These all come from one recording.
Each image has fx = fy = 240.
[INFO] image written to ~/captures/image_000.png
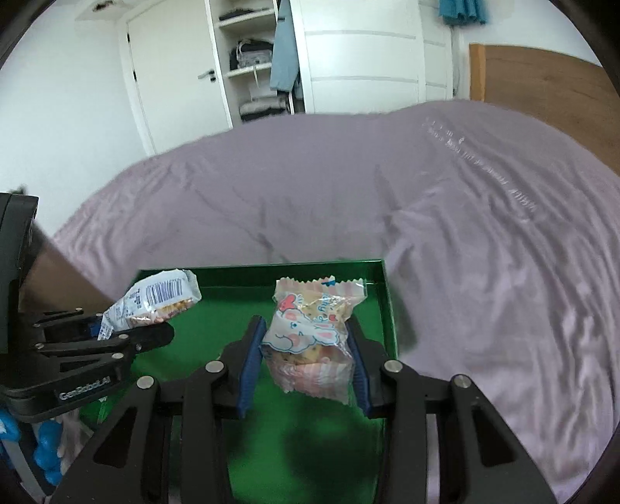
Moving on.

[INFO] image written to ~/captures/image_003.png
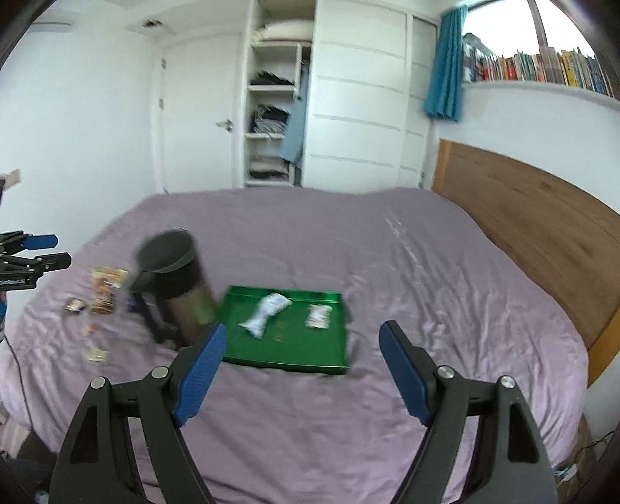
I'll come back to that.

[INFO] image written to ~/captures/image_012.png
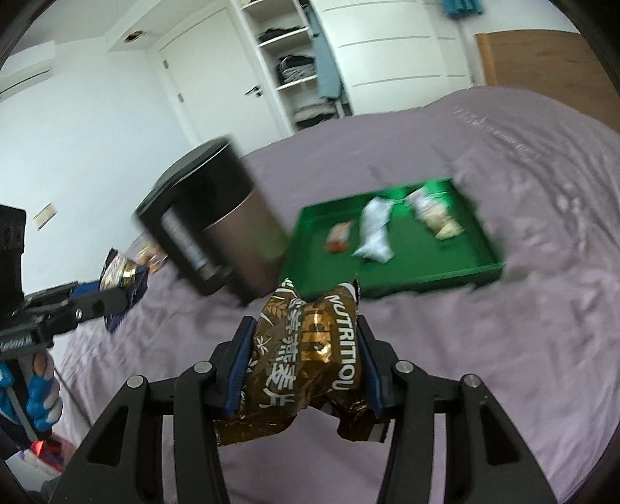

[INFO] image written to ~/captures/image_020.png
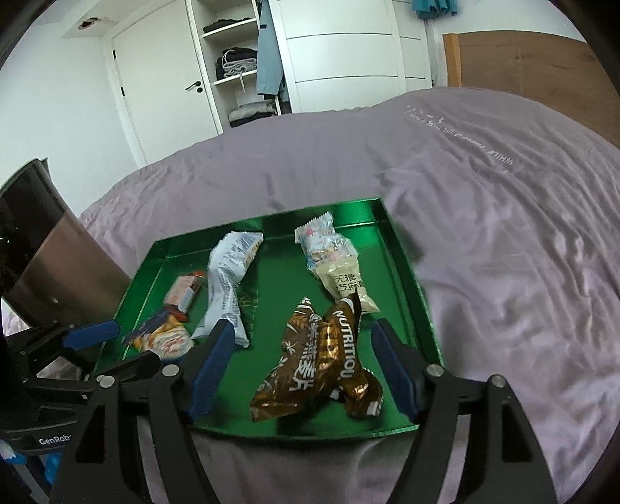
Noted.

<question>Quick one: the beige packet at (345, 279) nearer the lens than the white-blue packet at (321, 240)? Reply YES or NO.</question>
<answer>YES</answer>
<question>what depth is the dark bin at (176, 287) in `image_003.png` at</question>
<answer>Around 40.2 cm</answer>
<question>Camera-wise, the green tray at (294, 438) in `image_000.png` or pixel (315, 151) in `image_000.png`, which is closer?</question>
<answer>The green tray at (294, 438) in `image_000.png`</answer>
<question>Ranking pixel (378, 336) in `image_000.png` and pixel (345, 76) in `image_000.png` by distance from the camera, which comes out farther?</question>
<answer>Pixel (345, 76) in `image_000.png`</answer>
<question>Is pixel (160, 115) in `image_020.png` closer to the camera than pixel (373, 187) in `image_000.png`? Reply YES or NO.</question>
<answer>NO</answer>
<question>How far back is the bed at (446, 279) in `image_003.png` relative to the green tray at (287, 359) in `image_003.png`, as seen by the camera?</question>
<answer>Around 13.9 cm</answer>
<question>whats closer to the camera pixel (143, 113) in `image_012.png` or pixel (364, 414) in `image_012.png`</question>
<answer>Pixel (364, 414) in `image_012.png`</answer>
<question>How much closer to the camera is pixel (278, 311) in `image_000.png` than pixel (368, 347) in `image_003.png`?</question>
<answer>39.5 cm</answer>
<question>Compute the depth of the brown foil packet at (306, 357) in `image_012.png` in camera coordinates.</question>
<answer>Around 7.2 cm</answer>
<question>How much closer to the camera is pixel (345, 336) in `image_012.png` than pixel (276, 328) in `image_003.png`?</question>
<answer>48.0 cm</answer>
